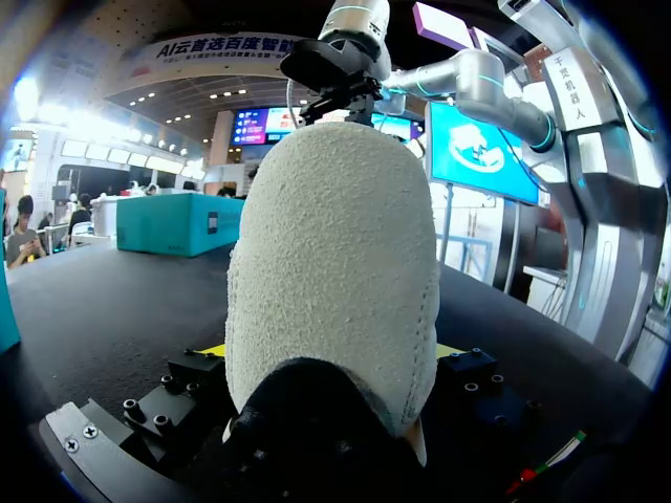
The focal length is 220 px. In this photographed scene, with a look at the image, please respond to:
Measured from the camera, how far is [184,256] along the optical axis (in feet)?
1.349

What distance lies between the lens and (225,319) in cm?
19.7

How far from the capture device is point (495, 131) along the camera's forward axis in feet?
4.002

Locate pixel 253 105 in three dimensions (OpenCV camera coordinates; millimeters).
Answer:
(-2757, -5165, 5928)

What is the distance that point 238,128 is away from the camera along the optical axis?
20.067 ft

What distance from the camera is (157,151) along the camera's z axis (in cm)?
454.1

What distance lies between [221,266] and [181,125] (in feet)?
26.178

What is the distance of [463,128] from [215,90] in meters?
7.181

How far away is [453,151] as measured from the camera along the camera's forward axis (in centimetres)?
131.6

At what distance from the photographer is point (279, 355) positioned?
52 millimetres

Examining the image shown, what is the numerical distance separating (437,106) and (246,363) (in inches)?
74.49

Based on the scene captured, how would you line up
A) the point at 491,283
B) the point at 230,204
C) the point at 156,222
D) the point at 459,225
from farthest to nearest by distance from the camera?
the point at 459,225, the point at 491,283, the point at 230,204, the point at 156,222

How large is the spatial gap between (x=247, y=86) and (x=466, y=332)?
778.9cm

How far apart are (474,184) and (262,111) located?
7384 mm

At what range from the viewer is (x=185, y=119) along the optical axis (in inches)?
199.15

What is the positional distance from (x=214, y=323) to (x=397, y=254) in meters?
0.195

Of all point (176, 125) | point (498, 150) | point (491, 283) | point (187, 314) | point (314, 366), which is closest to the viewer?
point (314, 366)

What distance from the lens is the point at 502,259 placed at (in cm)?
160.1

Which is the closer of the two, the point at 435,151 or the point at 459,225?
the point at 435,151

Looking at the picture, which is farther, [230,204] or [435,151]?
[435,151]

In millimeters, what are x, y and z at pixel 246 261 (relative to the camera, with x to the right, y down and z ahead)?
(-24, 1, 57)

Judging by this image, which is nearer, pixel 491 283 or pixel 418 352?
pixel 418 352

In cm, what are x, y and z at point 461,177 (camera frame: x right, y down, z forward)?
(91.6, -56.6, 133.0)
